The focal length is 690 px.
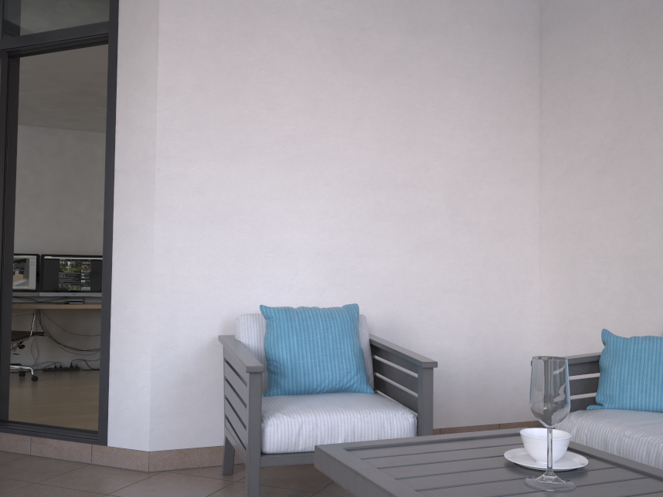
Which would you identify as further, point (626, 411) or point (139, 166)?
point (139, 166)

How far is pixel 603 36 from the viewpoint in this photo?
12.3 ft

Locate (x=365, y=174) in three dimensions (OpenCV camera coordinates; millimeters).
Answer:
(188, -403, 3749)

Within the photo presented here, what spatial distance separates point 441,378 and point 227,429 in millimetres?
1337

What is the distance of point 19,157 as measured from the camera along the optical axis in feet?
24.8

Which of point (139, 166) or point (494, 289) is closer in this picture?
point (139, 166)

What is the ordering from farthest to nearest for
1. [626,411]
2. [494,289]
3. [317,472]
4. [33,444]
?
[494,289], [33,444], [317,472], [626,411]

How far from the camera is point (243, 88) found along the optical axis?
351 cm

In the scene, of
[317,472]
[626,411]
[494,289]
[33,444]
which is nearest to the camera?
[626,411]

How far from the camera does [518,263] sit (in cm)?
411

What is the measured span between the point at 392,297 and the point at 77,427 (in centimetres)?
246

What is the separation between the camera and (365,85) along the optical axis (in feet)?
12.4

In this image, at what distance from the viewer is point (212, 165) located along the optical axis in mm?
3435

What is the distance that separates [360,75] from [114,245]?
1.59 meters

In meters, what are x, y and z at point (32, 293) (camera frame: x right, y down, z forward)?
(-3.23, 0.49, 7.40)

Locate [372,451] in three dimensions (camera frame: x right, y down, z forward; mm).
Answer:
(110, 542, 1819)

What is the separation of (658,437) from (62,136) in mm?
7043

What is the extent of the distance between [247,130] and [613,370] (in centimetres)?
206

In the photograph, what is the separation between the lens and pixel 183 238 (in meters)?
3.37

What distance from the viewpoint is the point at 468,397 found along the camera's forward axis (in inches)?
155

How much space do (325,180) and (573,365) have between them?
155 cm

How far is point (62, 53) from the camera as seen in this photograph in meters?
5.14
